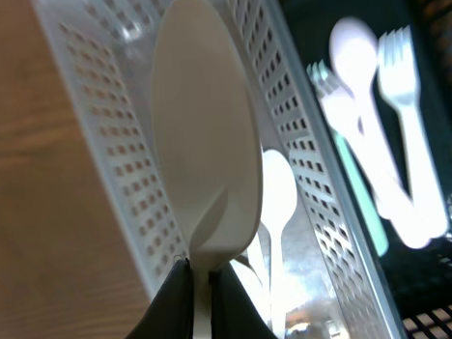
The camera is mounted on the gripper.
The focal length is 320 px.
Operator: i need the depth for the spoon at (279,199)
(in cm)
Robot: 26 centimetres
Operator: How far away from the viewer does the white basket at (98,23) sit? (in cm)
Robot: 24 centimetres
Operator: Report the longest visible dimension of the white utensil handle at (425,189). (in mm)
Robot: 104 millimetres
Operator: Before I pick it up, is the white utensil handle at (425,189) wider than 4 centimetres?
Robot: No
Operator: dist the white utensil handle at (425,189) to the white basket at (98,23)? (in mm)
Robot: 280 millimetres
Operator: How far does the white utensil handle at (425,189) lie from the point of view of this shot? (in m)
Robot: 0.24 metres
